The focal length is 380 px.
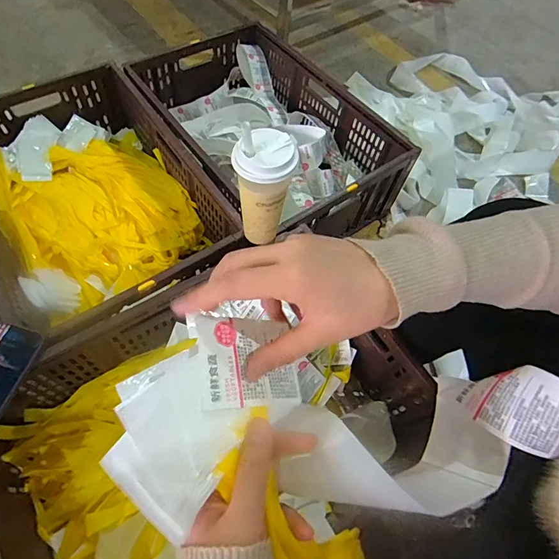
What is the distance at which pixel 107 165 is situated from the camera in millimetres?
866

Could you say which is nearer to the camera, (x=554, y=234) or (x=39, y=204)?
(x=554, y=234)

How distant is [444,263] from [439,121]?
101.2 cm

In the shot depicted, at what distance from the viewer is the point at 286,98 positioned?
1.04 meters

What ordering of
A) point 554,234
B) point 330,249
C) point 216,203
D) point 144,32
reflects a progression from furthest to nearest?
point 144,32 > point 216,203 > point 554,234 > point 330,249

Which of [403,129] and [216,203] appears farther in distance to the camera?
[403,129]

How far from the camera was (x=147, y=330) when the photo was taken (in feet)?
2.07

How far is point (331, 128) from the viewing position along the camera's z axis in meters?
0.96

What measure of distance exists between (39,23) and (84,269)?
3.736 feet

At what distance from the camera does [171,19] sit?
4.705ft

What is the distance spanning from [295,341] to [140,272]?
61.9 centimetres

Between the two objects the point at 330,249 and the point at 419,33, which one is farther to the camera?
the point at 419,33

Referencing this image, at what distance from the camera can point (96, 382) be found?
2.170 feet

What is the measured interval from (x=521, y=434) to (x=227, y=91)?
3.297 ft

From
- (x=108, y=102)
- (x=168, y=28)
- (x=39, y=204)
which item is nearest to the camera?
(x=39, y=204)

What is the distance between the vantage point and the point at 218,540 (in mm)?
200

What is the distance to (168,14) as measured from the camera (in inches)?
56.96

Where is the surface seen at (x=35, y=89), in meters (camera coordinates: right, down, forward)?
(-0.556, -0.431, 0.815)

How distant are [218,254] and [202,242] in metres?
0.26

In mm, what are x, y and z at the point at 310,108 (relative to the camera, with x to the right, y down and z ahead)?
(80, -451, 984)

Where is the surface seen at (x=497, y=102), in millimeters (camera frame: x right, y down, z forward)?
(653, -535, 1157)

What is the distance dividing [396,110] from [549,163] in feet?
1.45

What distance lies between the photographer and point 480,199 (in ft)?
3.35
